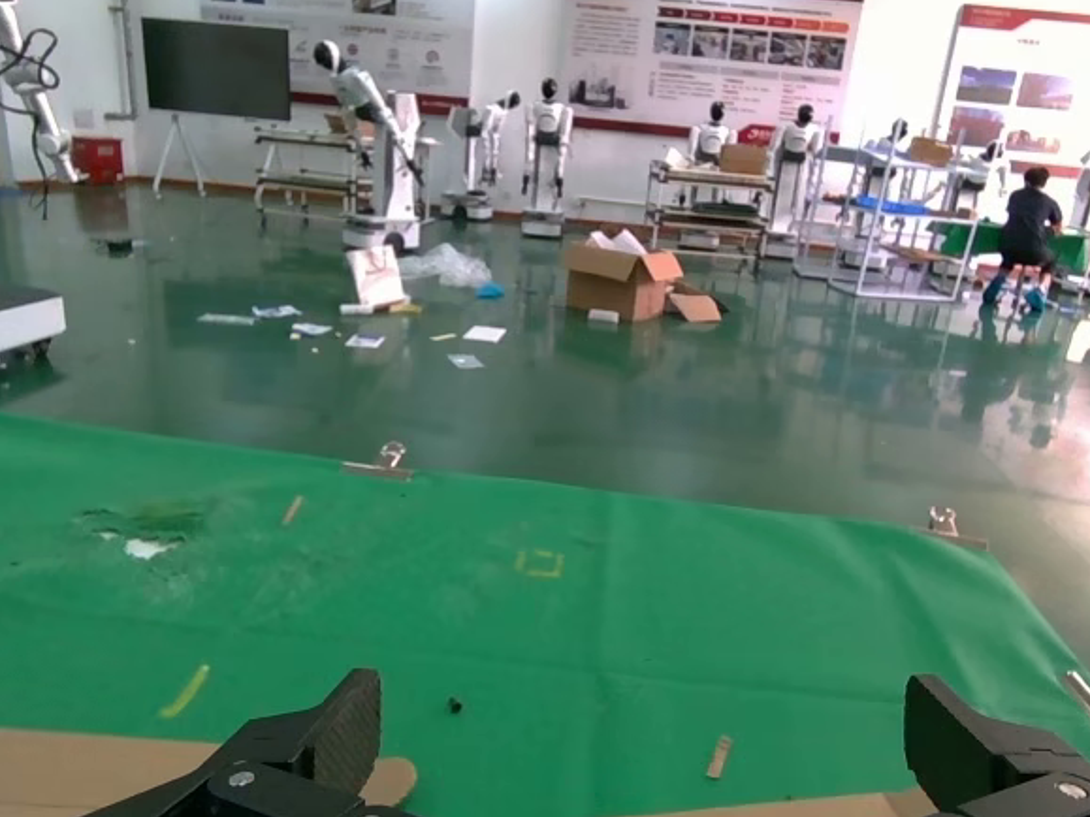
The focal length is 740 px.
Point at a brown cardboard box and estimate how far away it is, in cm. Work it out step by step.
Position in the image: (614, 281)
Endpoints: (569, 280), (665, 287)
Apparent size = sqrt((665 - 569)^2 + (287 - 280)^2) = 96 px
Physical size: about 56.5 cm
Distance = focal length * physical size / apparent size = 740 * 56.5 / 96 = 435.5 cm
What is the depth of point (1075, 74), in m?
5.504
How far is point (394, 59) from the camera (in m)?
6.786
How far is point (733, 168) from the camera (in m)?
6.004
